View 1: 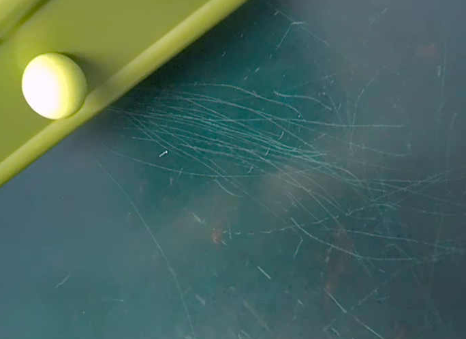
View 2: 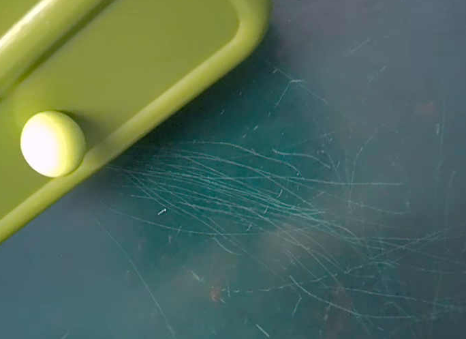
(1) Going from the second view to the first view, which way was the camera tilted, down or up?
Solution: Down.
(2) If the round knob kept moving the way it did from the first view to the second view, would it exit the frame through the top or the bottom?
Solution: The bottom.
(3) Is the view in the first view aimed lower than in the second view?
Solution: Yes.
